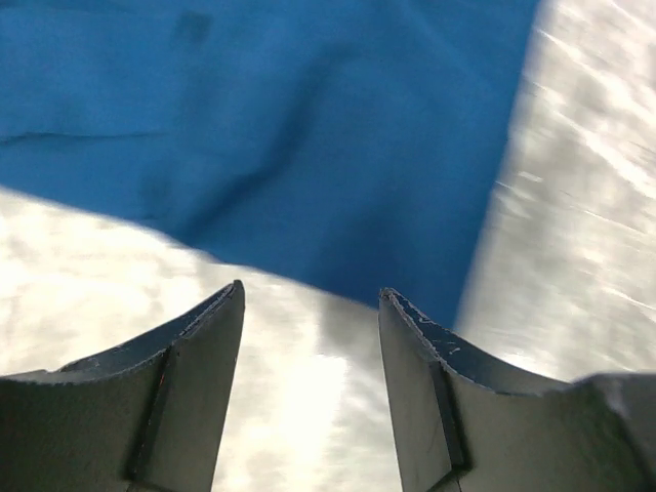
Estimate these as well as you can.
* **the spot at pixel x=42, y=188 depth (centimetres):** 27.7
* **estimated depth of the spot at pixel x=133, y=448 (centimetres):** 6.8
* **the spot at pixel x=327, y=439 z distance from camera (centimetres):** 22.9
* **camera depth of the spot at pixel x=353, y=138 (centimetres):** 23.3
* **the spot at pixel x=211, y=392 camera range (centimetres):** 10.9
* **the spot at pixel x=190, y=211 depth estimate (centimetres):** 25.1
